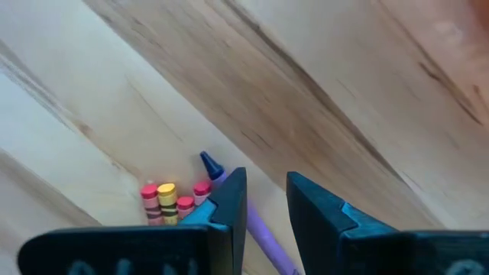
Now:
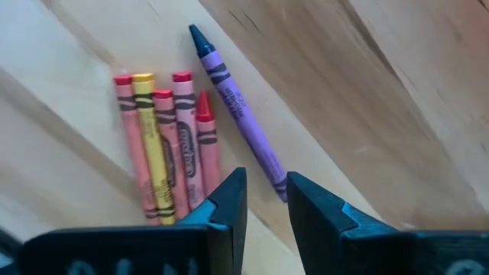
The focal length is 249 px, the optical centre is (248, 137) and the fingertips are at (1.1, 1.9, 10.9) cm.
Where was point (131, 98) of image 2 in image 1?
[157, 208]
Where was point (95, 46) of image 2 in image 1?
[125, 164]
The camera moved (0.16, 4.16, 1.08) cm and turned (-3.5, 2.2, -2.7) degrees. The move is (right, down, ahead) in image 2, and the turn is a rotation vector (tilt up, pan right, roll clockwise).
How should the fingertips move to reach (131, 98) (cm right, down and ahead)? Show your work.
Match in image 1: (157, 208)
Lens distortion: small
Without the rotation = (157, 208) rotated by (3.5, -2.2, 2.7) degrees = (145, 188)
Shift in y = 188 − 98 = 90 px
Pixels from centre = 188 − 137 = 51 px
Depth = (focal length × move down − pixels from centre × move ahead) ÷ shift = (249 × 4.16 − 51 × 1.08) ÷ 90 = (1035.84 − 55.08) ÷ 90 = 980.76 ÷ 90 = 10.9 cm
Right of the camera = (x − centre x) × depth ÷ focal length = (131 − 248) × 10.9 ÷ 249 = -5.1 cm
Down from the camera = (y − centre y) × depth ÷ focal length = (98 − 137) × 10.9 ÷ 249 = -1.7 cm
Offset = (right, down, depth) − fingertips = (-5.1, -1.7, 10.9) − (1.1, 1.9, 10.9) = (-6.2, -3.6, 0.0) cm
Is that point where the fingertips would close? no
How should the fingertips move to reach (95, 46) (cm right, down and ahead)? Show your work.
Match in image 1: (125, 164)
Lens distortion: small
Without the rotation = (125, 164) rotated by (3.5, -2.2, 2.7) degrees = (113, 143)
Shift in y = 143 − 46 = 97 px
Pixels from centre = 143 − 137 = 6 px
Depth = (focal length × move down − pixels from centre × move ahead) ÷ shift = (249 × 4.16 − 6 × 1.08) ÷ 97 = (1035.84 − 6.48) ÷ 97 = 1029.36 ÷ 97 = 10.6 cm
Right of the camera = (x − centre x) × depth ÷ focal length = (95 − 248) × 10.6 ÷ 249 = -6.5 cm
Down from the camera = (y − centre y) × depth ÷ focal length = (46 − 137) × 10.6 ÷ 249 = -3.9 cm
Offset = (right, down, depth) − fingertips = (-6.5, -3.9, 10.6) − (1.1, 1.9, 10.9) = (-7.6, -5.8, -0.3) cm
Is that point where the fingertips would close? no
